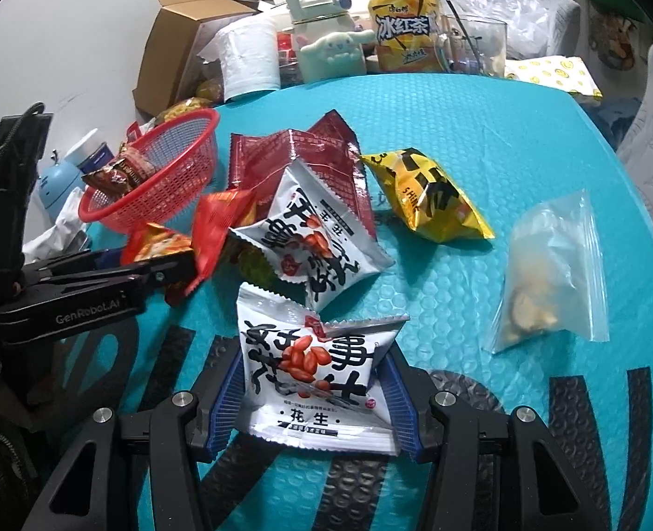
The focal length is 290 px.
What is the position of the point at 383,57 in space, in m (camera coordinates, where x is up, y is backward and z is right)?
(0.279, -0.307, 0.080)

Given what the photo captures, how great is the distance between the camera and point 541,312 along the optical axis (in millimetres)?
105

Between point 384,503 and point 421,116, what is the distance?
0.296 m

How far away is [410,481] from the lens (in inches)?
3.64

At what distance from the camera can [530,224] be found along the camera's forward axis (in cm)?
11.3

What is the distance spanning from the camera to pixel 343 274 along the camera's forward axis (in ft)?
0.456

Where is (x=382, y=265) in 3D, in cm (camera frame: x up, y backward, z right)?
(0.0, -15.5, 3.1)

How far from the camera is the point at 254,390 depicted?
10.2cm

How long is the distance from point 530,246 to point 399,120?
0.190 metres

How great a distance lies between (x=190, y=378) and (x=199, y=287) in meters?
0.065

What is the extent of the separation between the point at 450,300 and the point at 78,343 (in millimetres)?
293

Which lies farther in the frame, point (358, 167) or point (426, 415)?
point (358, 167)

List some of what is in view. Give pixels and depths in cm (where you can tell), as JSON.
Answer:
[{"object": "basket", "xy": [171, 168], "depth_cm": 18.9}, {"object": "dark red bag", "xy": [320, 159], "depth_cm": 15.8}, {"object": "teal bubble mat", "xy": [459, 104], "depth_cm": 24.1}, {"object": "white peanut packet", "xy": [320, 363], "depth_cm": 9.5}, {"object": "yellow packet", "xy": [432, 196], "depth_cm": 13.8}, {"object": "clear zip bag", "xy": [552, 275]}]

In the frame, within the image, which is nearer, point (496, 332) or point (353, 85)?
point (496, 332)

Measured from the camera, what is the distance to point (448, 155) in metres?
0.207

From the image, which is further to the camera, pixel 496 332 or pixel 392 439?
pixel 496 332

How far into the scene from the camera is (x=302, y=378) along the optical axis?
3.79 inches

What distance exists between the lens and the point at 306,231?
132 millimetres
